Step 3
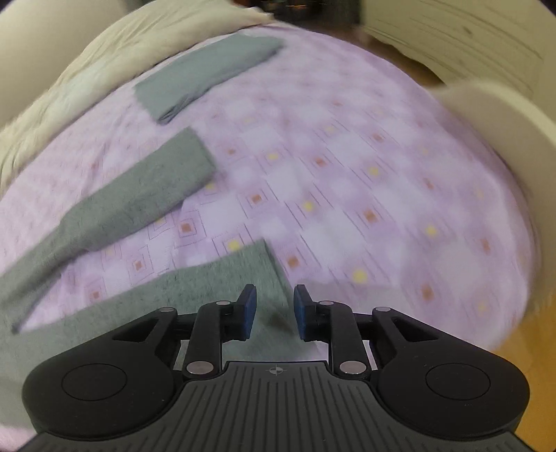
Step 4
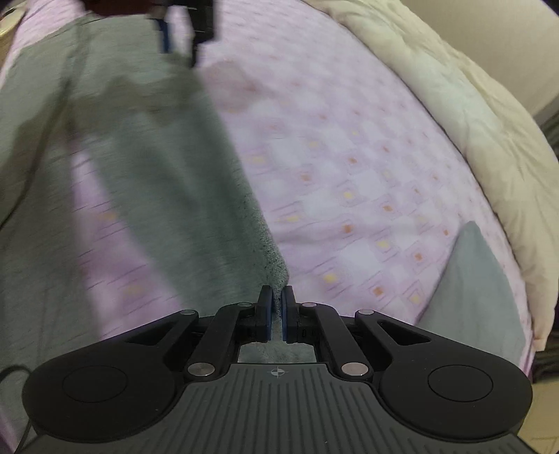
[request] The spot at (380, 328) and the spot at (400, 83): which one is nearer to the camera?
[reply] spot at (380, 328)
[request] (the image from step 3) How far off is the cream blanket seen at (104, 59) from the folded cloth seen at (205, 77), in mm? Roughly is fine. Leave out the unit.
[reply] 645
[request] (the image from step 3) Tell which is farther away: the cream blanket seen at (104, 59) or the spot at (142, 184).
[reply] cream blanket seen at (104, 59)
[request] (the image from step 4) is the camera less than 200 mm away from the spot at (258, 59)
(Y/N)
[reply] N
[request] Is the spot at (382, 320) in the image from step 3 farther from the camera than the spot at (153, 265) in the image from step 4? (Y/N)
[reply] N
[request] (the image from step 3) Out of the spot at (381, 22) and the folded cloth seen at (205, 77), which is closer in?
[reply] folded cloth seen at (205, 77)
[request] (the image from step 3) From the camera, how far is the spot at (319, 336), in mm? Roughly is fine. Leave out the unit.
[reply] 96
